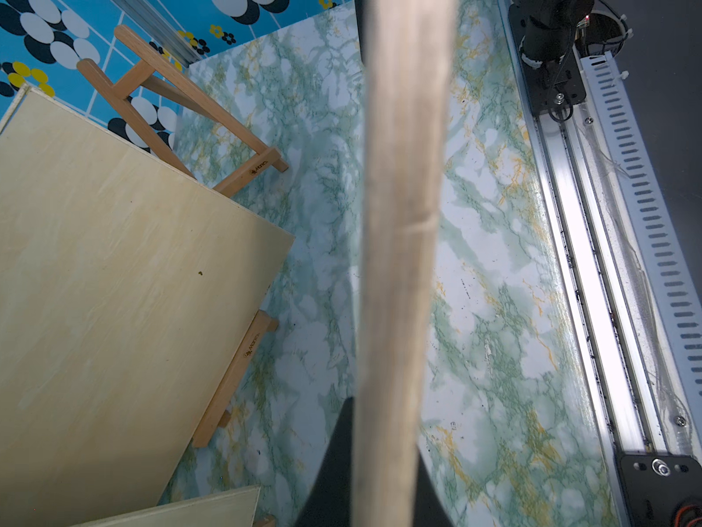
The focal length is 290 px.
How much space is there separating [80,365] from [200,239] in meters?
0.184

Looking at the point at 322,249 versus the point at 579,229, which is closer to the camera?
the point at 579,229

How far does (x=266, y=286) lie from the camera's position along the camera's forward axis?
0.469m

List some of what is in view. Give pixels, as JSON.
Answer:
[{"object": "board", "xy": [400, 228]}]

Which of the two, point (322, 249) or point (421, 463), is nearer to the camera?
point (421, 463)

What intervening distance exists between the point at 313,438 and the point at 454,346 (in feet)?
0.784

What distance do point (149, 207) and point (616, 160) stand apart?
1.914ft

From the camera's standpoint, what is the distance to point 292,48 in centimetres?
62.5

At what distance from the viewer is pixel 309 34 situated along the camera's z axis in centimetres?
61.6

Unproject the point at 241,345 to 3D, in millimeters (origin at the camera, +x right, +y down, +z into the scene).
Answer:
(-165, 116, 466)

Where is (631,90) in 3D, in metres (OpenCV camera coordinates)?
(0.382, -0.220, 0.370)

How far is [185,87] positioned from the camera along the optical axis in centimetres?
42.7

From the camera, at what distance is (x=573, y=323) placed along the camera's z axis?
349 mm

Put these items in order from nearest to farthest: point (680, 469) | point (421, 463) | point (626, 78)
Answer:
point (421, 463) < point (680, 469) < point (626, 78)

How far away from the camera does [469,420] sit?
0.372 meters

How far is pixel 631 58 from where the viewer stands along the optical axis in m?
0.377

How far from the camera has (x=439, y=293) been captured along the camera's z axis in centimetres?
41.2

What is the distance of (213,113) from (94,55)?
352 mm
